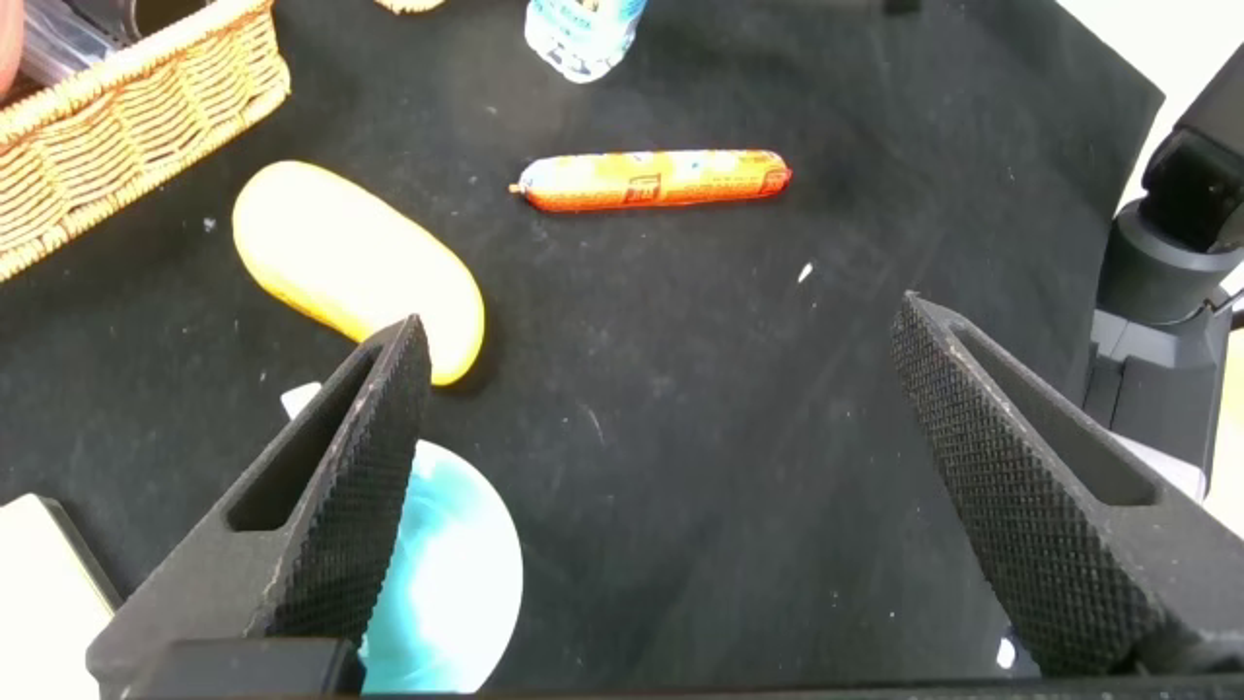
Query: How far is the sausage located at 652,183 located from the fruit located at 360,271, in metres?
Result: about 0.16 m
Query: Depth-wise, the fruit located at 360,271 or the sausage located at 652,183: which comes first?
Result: the fruit
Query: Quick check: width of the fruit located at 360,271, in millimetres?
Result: about 55 mm
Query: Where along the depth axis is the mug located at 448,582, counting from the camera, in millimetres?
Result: about 249 mm
